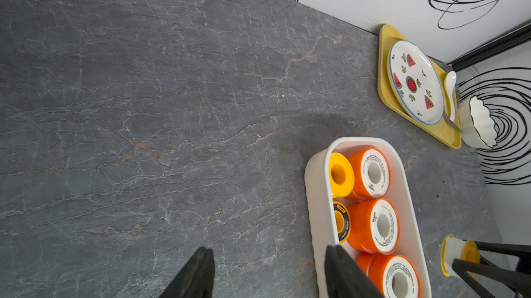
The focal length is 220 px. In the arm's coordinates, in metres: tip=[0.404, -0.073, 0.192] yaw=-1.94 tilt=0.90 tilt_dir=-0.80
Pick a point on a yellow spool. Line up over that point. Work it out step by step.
Yellow spool: pixel (339, 167)
Spot straight below the gripper: (193, 227)
Offset right in the image: about 0.191 m
Offset up in the image: about 0.072 m
Image right, in the arm's axes = (cos(yaw), sin(yaw)) = (cos(-1.94), sin(-1.94)) = (-0.361, -0.933)
Image up, in the arm's axes = (-sin(yaw), cos(yaw)) = (0.933, -0.361)
Move = offset right * image right + offset up * image up = 0.191 * (-0.361, -0.933) + 0.072 * (0.933, -0.361) = (-0.002, -0.204) m
New position = tip + move = (0.404, -0.073) + (-0.002, -0.204) = (0.402, -0.277) m
Length of the move = sqrt((-0.002)^2 + (-0.204)^2) = 0.204 m
Lined up to begin with (within 0.02 m)? 0.204 >= 0.02, so no
